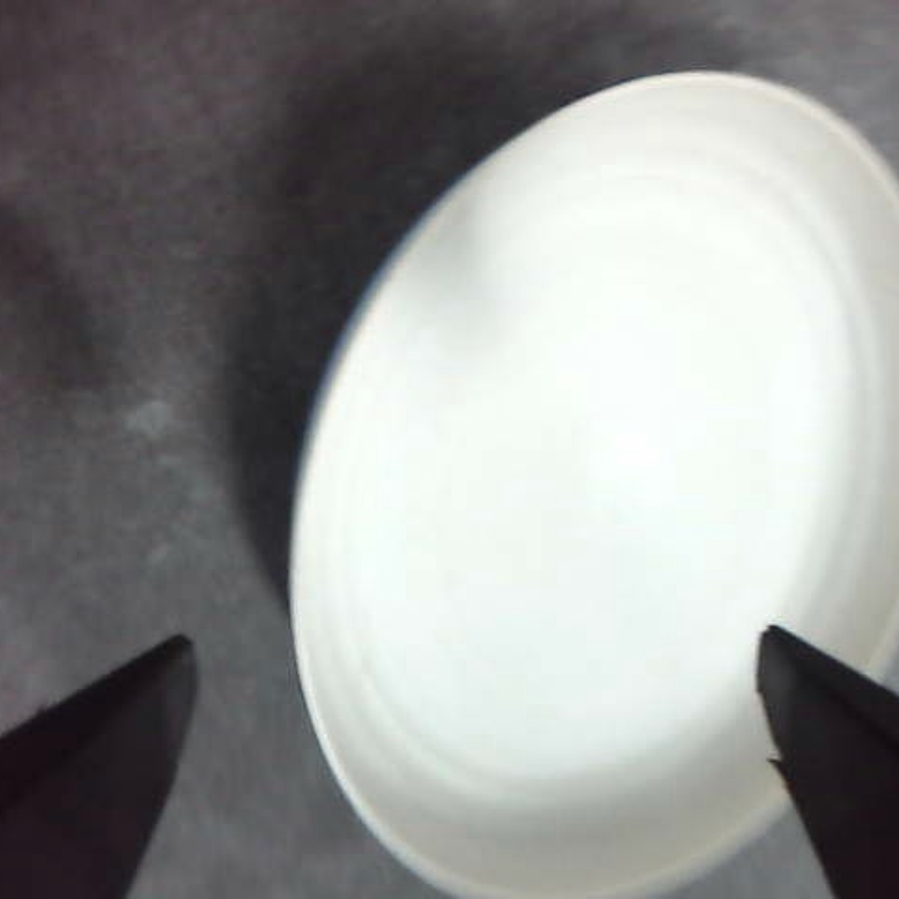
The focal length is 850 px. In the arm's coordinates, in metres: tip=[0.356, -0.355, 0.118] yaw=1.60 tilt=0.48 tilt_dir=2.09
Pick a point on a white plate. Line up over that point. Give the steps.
White plate: pixel (635, 426)
Where the gripper would land: (346, 542)
Error right in the picture: about 0.082 m
Error up in the picture: about 0.022 m
Picture right, in the arm's axes = (cos(yaw), sin(yaw)) = (cos(1.60), sin(1.60)) = (-0.029, 1.000)
Picture up, in the arm's axes = (-sin(yaw), cos(yaw)) = (-1.000, -0.029)
Move = error right * picture right + error up * picture up = 0.082 * (-0.029, 1.000) + 0.022 * (-1.000, -0.029) = (-0.024, 0.081) m
New position = tip + move = (0.356, -0.355) + (-0.024, 0.081) = (0.332, -0.274) m
Distance to move = sqrt((-0.024)^2 + 0.081^2) = 0.084 m
Lined up before moving (within 0.02 m)? 0.084 >= 0.02, so no
